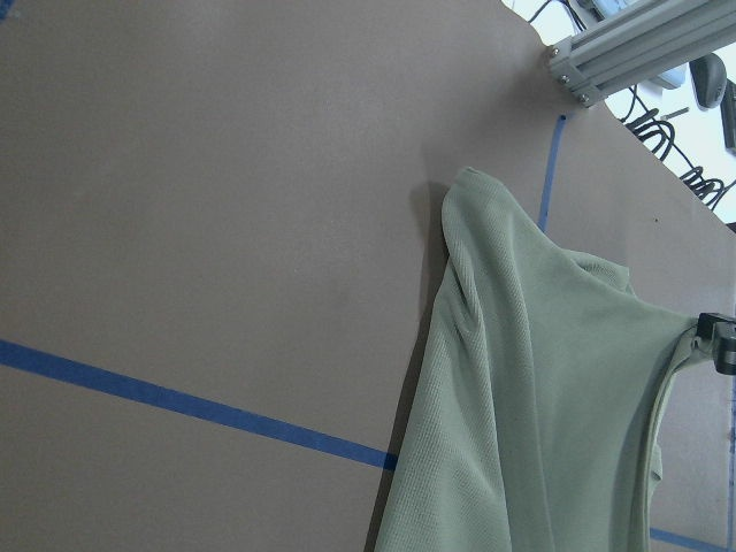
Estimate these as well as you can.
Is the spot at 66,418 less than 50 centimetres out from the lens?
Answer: Yes.
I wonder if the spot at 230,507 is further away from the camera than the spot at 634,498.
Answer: No.
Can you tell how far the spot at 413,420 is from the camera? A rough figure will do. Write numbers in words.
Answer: Thirty-five centimetres.
